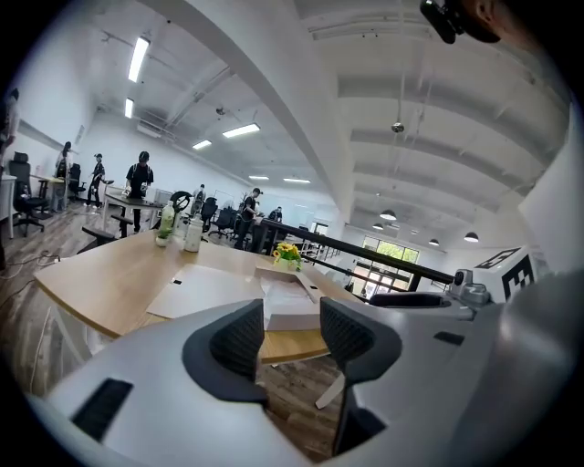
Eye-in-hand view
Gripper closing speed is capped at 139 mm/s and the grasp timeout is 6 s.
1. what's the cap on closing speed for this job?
The gripper closing speed is capped at 139 mm/s.
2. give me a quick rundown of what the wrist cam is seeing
The gripper's dark ridged fingers are in front of a light wood table holding an open box, a flat white item, some bottles and a small pot of yellow flowers. Behind it is a large white room with office chairs, desks and several people in dark clothes. Strip lights and dome lamps hang from the ceiling, and there are windows toward the right.
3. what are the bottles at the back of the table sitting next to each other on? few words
on the light wood tabletop
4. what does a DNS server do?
It translates domain names into IP addresses so computers can find each other on a network.
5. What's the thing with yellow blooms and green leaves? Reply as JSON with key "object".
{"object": "potted flowers"}
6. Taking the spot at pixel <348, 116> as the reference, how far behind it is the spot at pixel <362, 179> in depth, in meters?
Depth difference is 2.23 meters.
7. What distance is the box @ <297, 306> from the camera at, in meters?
Approximately 0.37 meters.
